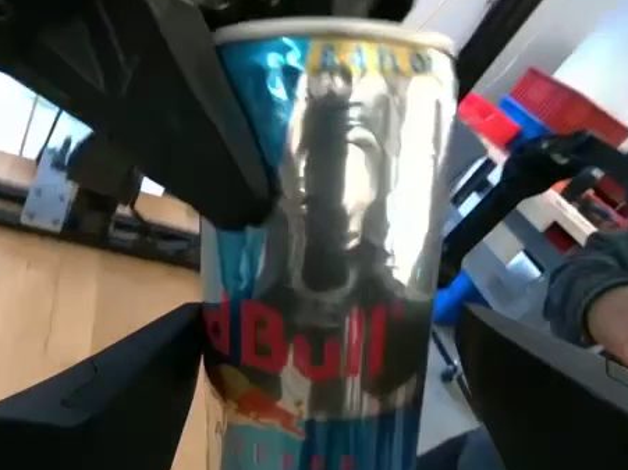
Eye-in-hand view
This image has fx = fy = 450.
[request] how much further back is the surface at (444, 314) compared to the surface at (373, 309)
I need it in cm.
[reply] Around 261.1 cm deeper.
[request] Are the camera and the surface at (599, 59) separated by more than 600 cm?
[reply] nope
[request] How far is the surface at (294, 413) away from the surface at (60, 198)? I need it in cm.
[reply] 65.1 cm or so.
[request] When you look at this photo, can you tell me which of the two, the surface at (60, 198) or the surface at (294, 413), is positioned farther away from the camera that took it?
[reply] The surface at (60, 198) is further.
